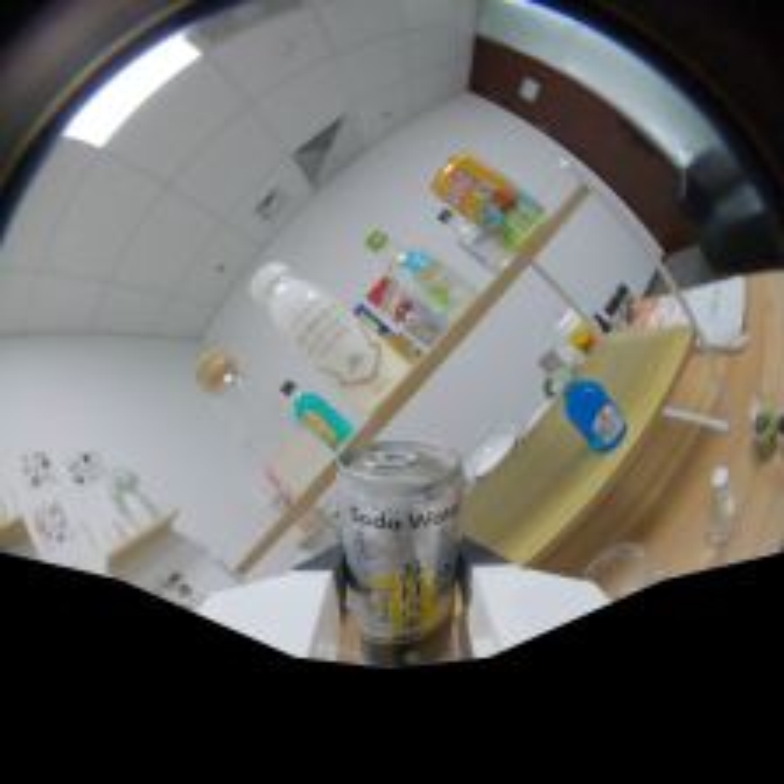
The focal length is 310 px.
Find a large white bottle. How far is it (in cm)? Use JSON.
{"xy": [365, 369], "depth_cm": 21.2}
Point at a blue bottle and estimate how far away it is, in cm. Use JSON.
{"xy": [313, 411], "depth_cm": 33.7}
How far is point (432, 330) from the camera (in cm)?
199.6
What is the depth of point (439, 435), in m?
2.072
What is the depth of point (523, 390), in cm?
199.7
